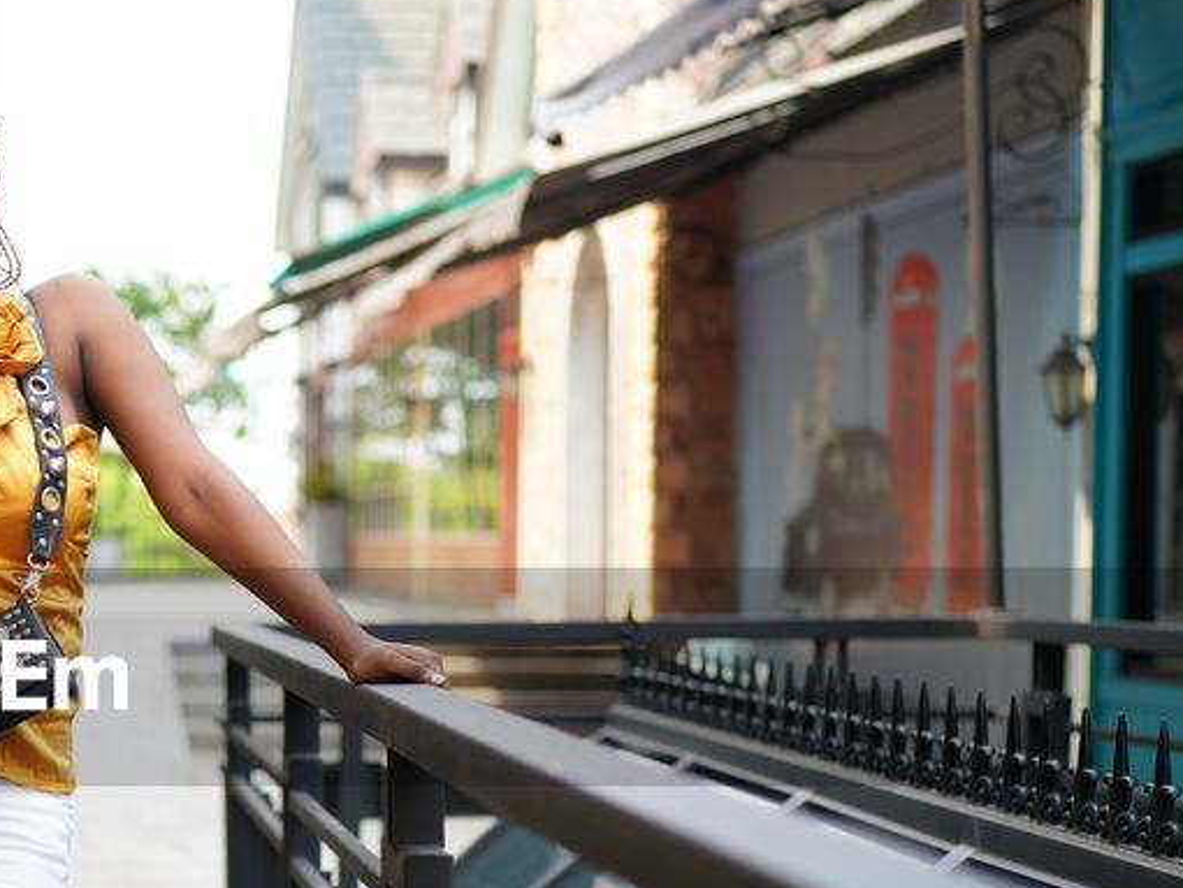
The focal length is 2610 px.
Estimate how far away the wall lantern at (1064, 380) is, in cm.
1033.6
